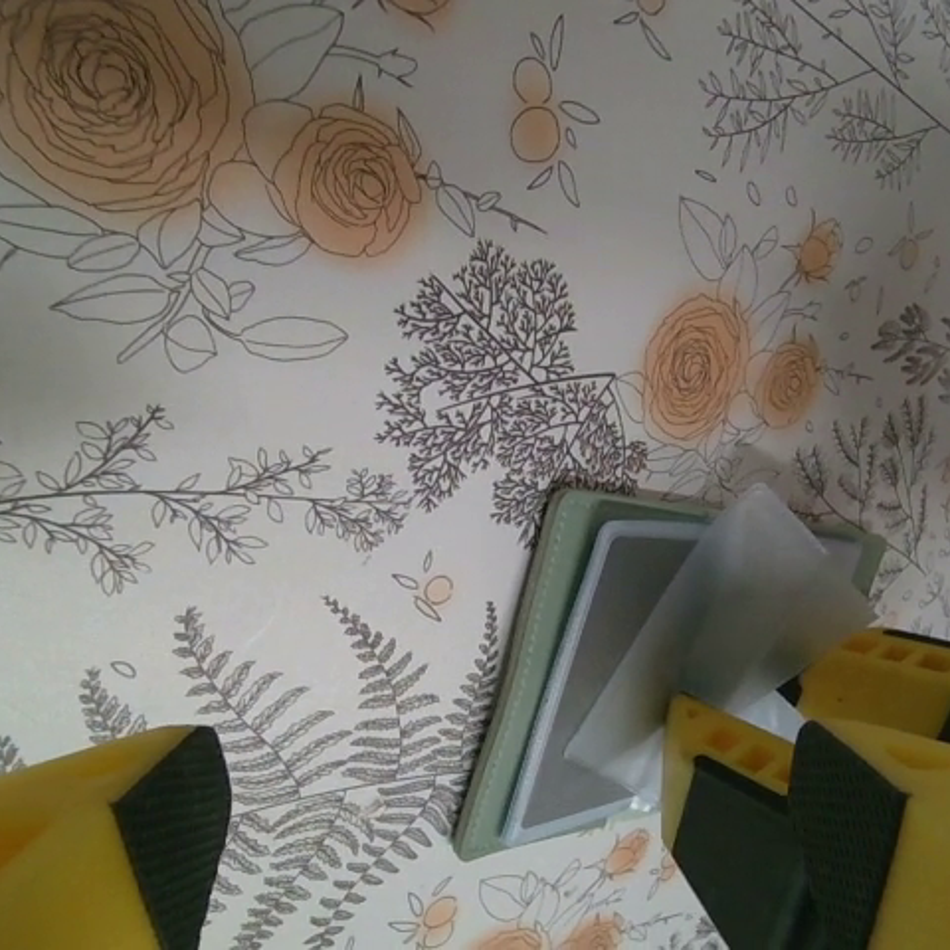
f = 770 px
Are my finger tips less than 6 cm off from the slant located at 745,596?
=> Nope
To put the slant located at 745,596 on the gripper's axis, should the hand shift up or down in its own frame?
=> Down
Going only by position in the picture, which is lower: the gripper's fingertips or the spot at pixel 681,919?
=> The spot at pixel 681,919
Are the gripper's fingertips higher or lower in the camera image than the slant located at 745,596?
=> Lower
